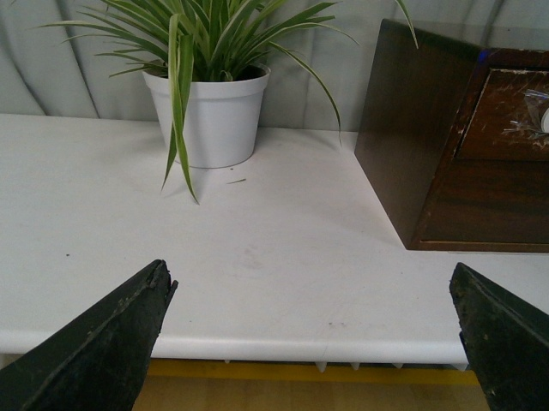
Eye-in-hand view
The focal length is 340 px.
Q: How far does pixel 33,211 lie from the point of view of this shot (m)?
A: 0.407 metres.
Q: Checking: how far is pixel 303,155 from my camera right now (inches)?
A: 22.7 inches.
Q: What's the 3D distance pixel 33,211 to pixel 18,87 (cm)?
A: 35.8 centimetres.
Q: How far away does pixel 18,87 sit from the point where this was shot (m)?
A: 0.620 metres.
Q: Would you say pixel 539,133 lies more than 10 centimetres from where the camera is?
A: Yep.
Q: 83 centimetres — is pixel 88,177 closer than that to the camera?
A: Yep.
